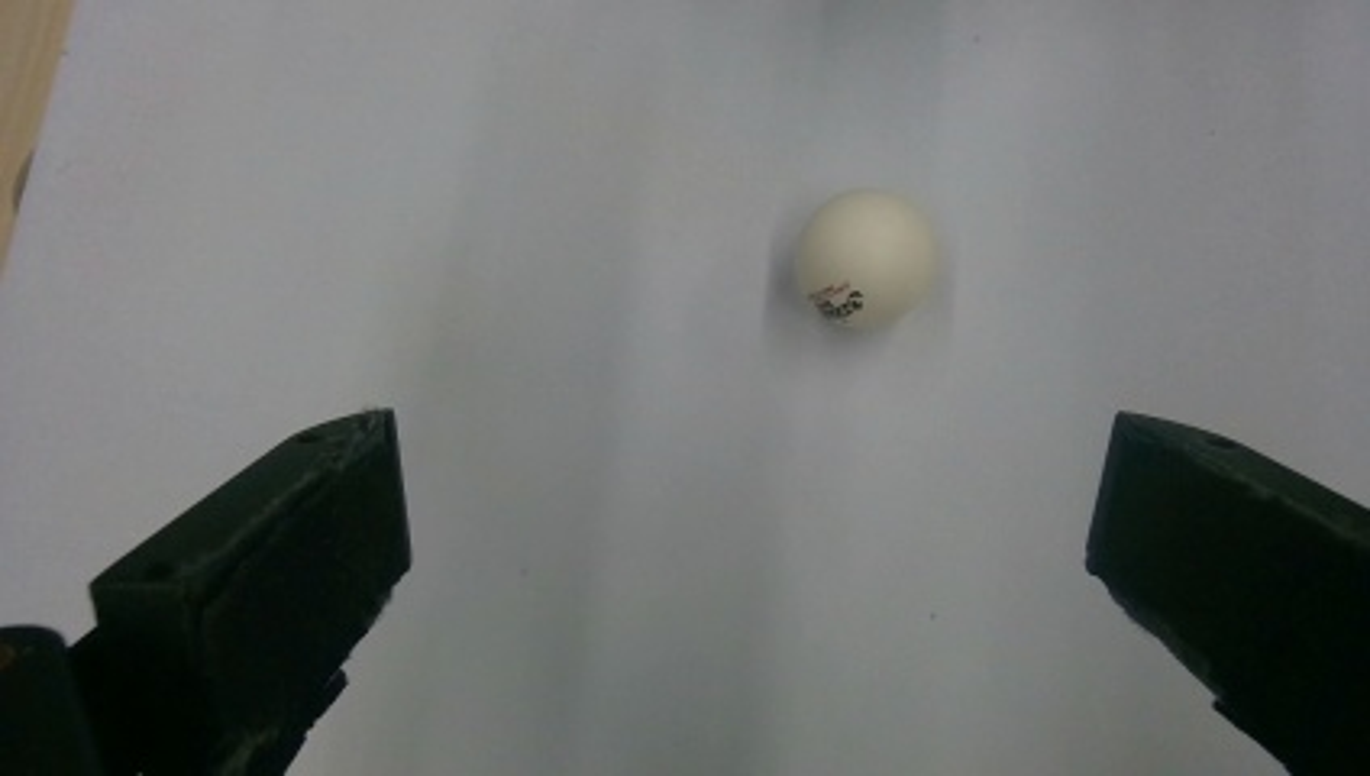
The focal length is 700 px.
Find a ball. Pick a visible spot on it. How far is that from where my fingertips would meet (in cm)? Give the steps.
Where the fingertips would meet: pixel (745, 434), depth ≈ 11.4 cm
Ball: pixel (864, 260), depth ≈ 19.0 cm
Forward = object depth - fingertip depth = 19.0 - 11.4 = 7.6 cm
Right of the fingertips ≈ 3.9 cm
Down from the fingertips ≈ -4.2 cm
Total distance = √(forward² + right² + down²) = √(7.6² + 3.9² + (-4.2)²) = 9.5 cm
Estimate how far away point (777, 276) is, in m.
0.233
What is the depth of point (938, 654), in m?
0.203
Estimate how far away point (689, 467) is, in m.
0.227
